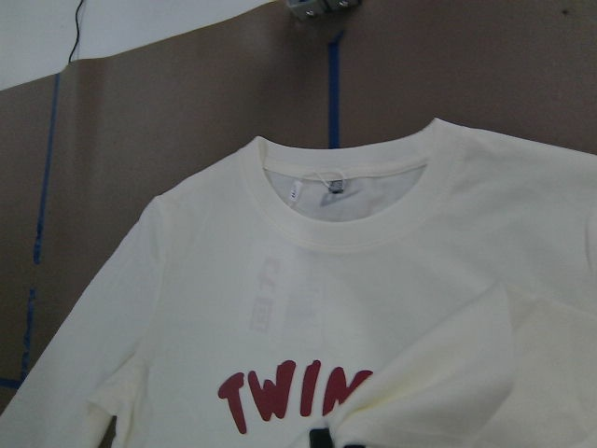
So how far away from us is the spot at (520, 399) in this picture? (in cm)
The camera is 27.5 cm from the spot at (520, 399).
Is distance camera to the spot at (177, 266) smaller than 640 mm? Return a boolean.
true
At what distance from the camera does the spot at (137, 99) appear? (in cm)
53.4 cm or so.
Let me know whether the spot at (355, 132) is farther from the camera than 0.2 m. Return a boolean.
true
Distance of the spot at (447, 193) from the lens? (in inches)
13.7 in from the camera.
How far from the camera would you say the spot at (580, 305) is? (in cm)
I'd say 29.2 cm.
